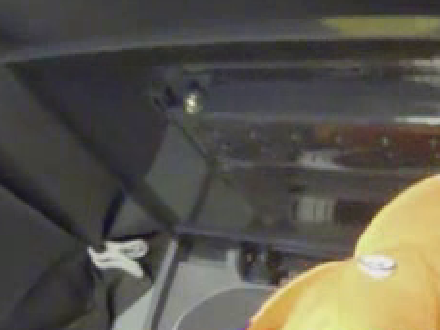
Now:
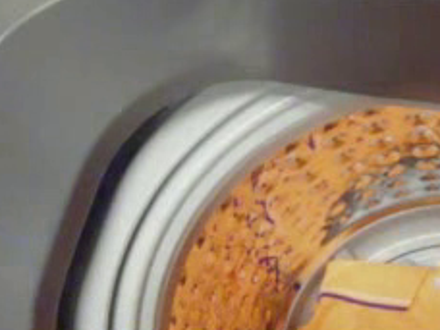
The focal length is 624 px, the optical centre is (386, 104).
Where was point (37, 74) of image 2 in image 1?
[211, 329]
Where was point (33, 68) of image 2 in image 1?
[209, 326]
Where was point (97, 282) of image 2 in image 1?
out of view
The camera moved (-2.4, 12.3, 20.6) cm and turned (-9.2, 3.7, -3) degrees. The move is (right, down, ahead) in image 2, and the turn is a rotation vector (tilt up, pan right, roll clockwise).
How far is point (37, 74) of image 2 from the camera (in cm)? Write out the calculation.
Match in image 1: (211, 329)
Lens distortion: too large to triangulate
Depth: about 21.3 cm
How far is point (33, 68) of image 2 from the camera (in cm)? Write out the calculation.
Match in image 1: (209, 326)
Lens distortion: too large to triangulate
Depth: about 21.2 cm
